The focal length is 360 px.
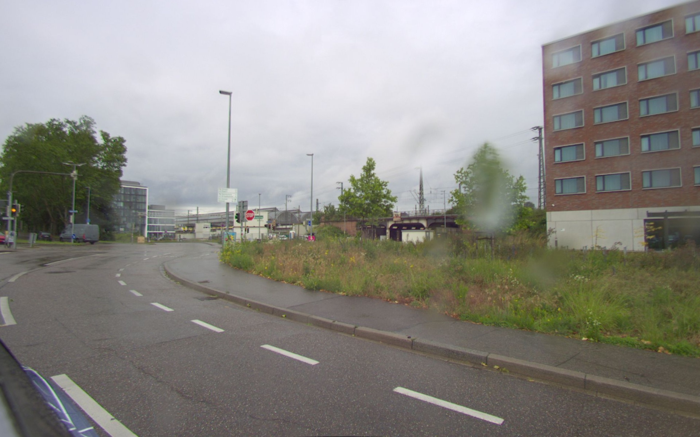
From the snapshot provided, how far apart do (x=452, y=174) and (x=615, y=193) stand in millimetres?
23652

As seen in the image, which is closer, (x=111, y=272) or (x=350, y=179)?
(x=111, y=272)

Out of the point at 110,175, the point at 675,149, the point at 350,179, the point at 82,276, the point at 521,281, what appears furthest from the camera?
the point at 110,175

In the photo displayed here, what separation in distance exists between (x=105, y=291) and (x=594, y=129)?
3829 centimetres

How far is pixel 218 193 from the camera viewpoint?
63.3ft

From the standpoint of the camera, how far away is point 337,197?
24.4 meters

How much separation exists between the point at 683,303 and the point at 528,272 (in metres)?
3.25

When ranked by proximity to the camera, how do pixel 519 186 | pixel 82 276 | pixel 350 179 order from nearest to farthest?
pixel 82 276 < pixel 519 186 < pixel 350 179

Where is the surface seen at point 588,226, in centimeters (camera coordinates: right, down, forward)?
(2196, 79, 3278)

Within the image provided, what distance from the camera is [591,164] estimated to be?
32.9 meters

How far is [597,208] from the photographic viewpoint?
3242 centimetres

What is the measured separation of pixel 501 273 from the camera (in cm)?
982

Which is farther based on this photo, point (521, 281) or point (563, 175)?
point (563, 175)

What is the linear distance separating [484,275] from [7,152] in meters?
82.5

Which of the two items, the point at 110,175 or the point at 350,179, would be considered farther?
the point at 110,175

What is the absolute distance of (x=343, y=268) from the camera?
1047cm

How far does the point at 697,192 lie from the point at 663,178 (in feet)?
7.72

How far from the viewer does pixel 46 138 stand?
58763mm

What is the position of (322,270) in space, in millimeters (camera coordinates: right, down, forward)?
(-611, 1435, 10143)

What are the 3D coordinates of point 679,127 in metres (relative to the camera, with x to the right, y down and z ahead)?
(26.82, -6.98, 29.14)

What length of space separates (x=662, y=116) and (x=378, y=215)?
85.2 ft

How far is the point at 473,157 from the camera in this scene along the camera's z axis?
16.7 metres

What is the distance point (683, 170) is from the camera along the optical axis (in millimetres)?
28818
